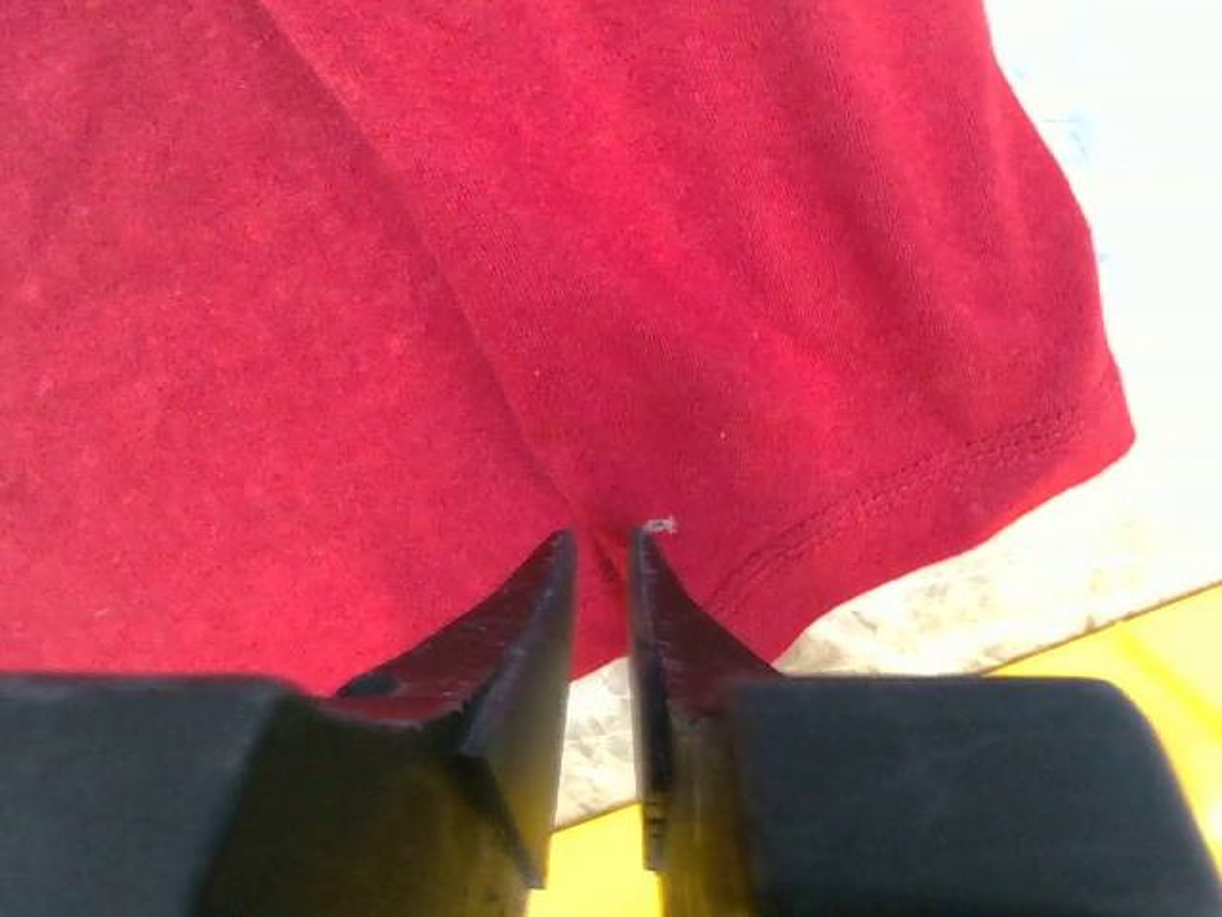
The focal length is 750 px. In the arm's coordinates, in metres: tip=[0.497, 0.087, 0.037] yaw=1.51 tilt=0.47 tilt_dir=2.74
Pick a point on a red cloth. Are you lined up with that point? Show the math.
Red cloth: pixel (388, 291)
Going straight down, the gripper lands at: (594, 527)
Error right in the image ~ -0.037 m
Error up in the image ~ 0.049 m
Image right, in the arm's axes = (cos(yaw), sin(yaw)) = (cos(1.51), sin(1.51)) = (0.061, 0.998)
Image up, in the arm's axes = (-sin(yaw), cos(yaw)) = (-0.998, 0.061)
Move = error right * image right + error up * image up = -0.037 * (0.061, 0.998) + 0.049 * (-0.998, 0.061) = (-0.051, -0.034) m
Goal = tip + move = (0.497, 0.087) + (-0.051, -0.034) = (0.446, 0.053) m
Distance to move = sqrt((-0.051)**2 + (-0.034)**2) = 0.061 m
Lined up (within 0.02 m)? 0.061 >= 0.02, so no
